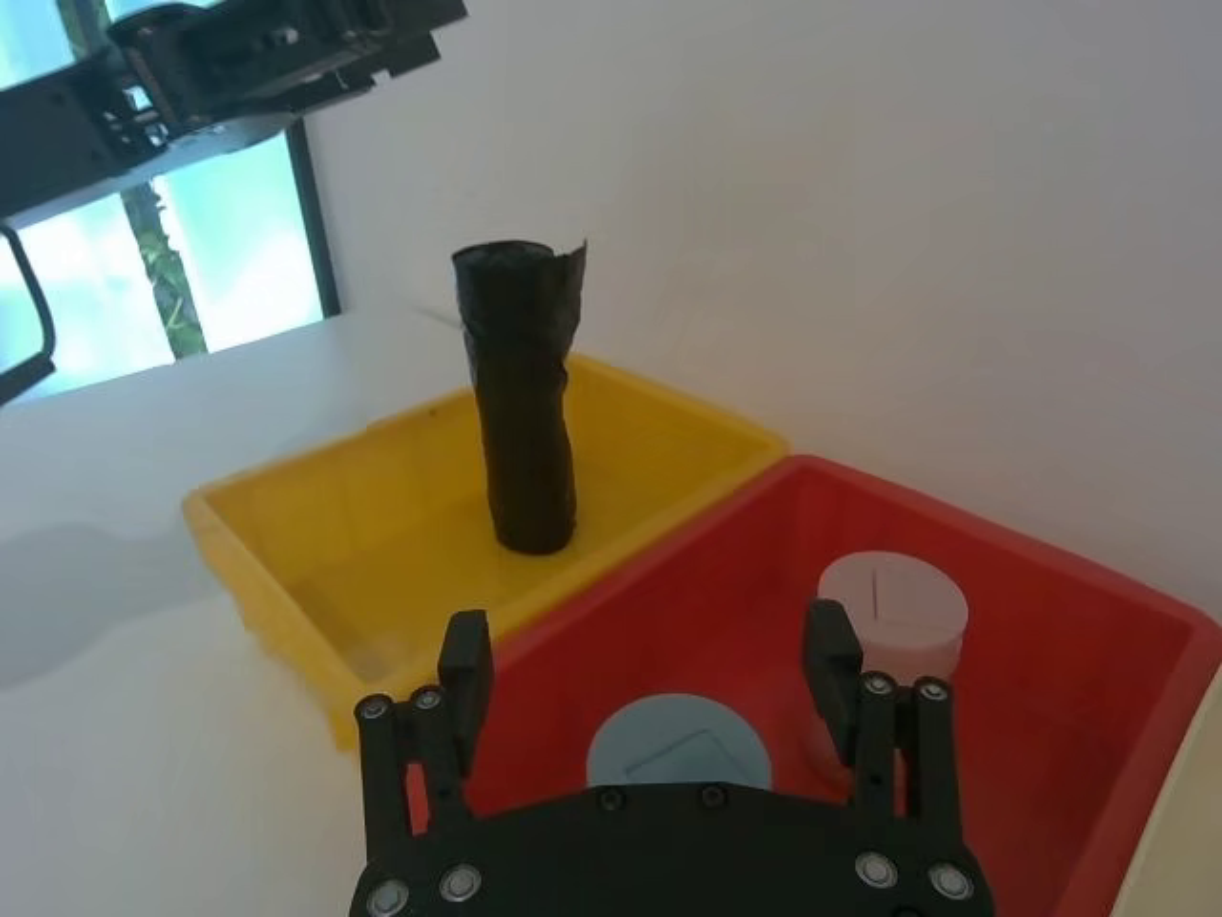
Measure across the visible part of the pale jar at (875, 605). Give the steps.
True size ≈ 4.9 cm
Endpoints: (822, 582), (962, 643)
Apparent size = sqrt((962 - 822)^2 + (643 - 582)^2) = 153 px
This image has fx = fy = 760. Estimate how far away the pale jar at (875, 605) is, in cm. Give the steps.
Depth = focal length * true size / apparent size = 760 * 4.9 / 153 = 24.3 cm
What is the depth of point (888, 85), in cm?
34.4
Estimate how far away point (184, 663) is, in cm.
35.2
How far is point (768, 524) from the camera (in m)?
0.353
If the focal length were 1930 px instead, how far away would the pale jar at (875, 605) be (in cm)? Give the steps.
Depth = focal length * true size / apparent size = 1930 * 4.9 / 153 = 61.8 cm
